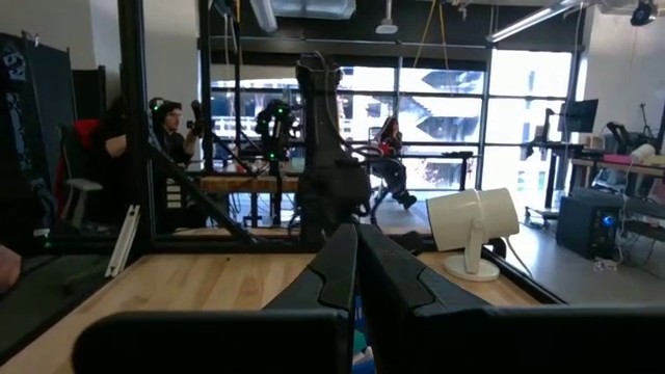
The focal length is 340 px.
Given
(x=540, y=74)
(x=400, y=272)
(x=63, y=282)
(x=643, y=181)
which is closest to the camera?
(x=400, y=272)

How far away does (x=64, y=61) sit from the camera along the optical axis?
10.013 ft

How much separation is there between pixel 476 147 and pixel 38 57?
180.70 inches

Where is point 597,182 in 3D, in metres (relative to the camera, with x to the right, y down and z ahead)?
(2.737, -0.014, 3.425)

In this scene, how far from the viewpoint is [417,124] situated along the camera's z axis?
4.30 m

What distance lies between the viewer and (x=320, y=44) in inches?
163.17

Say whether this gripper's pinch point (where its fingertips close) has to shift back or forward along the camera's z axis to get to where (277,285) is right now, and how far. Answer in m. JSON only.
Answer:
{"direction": "forward", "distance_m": 0.482}

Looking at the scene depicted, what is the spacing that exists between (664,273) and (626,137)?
1336mm

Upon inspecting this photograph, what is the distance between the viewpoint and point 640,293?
7.650ft

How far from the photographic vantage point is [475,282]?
614mm

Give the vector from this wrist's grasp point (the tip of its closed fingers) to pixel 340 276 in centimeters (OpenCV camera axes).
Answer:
(-0.9, 0.1, -3.9)

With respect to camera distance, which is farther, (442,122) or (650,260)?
(442,122)

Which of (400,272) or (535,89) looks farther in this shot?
(535,89)

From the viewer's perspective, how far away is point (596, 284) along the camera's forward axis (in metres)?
2.46

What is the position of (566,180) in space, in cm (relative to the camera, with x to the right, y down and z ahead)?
(253.0, -3.7, 359.0)

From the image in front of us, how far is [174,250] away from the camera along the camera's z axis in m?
0.72

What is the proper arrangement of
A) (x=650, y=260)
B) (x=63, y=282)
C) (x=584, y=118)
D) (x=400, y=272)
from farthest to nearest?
1. (x=584, y=118)
2. (x=650, y=260)
3. (x=63, y=282)
4. (x=400, y=272)

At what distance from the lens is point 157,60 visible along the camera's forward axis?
3.35 meters

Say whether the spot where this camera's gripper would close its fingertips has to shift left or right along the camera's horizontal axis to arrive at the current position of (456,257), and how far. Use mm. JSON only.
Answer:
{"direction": "right", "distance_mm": 251}

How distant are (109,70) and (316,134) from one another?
356.3cm

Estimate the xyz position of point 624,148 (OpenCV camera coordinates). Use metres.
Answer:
(2.862, -0.346, 3.252)

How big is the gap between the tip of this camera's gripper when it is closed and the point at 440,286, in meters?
0.04

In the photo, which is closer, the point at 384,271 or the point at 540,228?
the point at 384,271

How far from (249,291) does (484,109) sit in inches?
171.91

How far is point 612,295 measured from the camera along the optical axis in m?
2.29

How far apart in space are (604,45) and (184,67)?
469.4 centimetres

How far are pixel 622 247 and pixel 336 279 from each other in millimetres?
3945
